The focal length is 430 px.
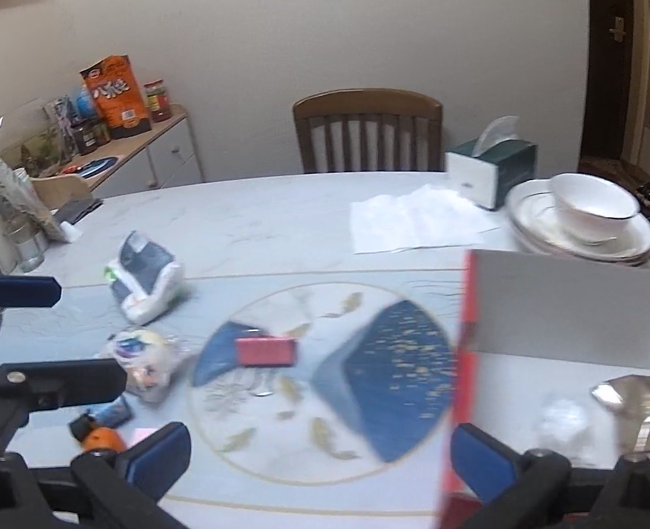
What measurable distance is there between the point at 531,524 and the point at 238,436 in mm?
305

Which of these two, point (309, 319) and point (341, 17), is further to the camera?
point (341, 17)

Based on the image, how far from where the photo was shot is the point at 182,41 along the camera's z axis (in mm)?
1213

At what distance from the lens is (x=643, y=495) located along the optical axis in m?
0.063

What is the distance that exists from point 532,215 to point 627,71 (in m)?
2.901

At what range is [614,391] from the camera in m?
0.294

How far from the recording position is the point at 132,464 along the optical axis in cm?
8.8

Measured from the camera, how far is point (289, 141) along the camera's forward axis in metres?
1.390

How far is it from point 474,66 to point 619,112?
7.073 feet

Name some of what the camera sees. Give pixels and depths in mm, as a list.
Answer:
- printed mat (391, 395): 352 mm

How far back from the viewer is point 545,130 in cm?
124.9

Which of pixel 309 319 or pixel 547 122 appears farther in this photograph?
pixel 547 122

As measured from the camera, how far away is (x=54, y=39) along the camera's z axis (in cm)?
106.4

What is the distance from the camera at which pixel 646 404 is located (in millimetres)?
253

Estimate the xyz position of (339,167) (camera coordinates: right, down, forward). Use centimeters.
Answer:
(4.8, -32.1, 140.8)

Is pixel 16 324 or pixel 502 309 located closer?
pixel 502 309

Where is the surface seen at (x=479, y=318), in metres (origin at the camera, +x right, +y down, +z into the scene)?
(0.132, 0.043, 0.356)

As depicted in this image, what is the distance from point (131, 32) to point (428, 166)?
41.55 inches
